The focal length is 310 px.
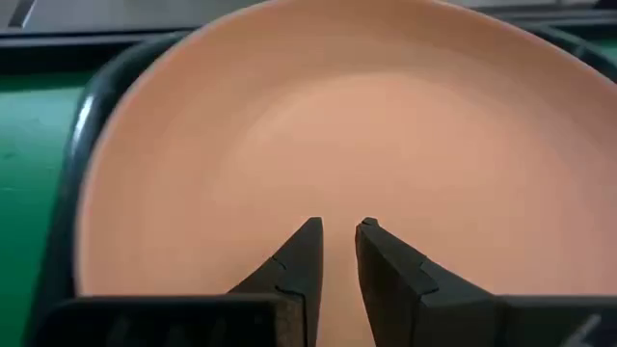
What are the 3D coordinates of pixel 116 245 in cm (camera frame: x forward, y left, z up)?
(11.0, 6.9, -2.4)

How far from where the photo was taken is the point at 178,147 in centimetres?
14.5

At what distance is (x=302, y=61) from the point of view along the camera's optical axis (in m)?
0.186

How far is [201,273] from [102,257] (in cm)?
3.4

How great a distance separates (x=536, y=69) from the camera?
0.182 m

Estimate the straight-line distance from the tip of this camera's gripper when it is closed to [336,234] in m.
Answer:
0.033

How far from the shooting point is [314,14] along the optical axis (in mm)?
178

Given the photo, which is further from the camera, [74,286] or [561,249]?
[561,249]

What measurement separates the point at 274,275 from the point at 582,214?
17.1 cm

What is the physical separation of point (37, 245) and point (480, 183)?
8.22 inches

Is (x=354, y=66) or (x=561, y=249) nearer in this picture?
(x=561, y=249)

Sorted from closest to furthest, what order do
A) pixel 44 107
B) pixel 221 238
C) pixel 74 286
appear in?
pixel 74 286, pixel 221 238, pixel 44 107

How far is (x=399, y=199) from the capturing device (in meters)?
0.157

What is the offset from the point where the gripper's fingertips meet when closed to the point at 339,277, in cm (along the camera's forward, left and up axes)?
(2.1, -0.2, -2.3)

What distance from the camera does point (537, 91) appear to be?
185mm

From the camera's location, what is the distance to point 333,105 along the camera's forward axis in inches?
7.29

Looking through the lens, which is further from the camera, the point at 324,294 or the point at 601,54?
the point at 601,54

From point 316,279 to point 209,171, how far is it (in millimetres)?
95

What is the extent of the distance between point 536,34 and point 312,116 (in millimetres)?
218

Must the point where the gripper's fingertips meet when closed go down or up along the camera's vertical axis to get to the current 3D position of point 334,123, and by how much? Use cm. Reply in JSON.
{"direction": "up", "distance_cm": 4.9}

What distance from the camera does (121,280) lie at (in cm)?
10.5

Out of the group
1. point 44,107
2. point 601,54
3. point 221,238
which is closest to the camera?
point 221,238

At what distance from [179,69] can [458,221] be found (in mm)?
154

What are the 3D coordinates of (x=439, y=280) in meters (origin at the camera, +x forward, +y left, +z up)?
(0.064, -0.026, -0.021)

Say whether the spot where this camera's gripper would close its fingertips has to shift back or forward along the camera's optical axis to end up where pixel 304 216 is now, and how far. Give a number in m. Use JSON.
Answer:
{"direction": "forward", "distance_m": 0.036}

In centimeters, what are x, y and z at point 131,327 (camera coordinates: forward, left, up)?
(3.6, 2.1, -1.7)

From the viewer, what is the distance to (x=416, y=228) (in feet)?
0.488
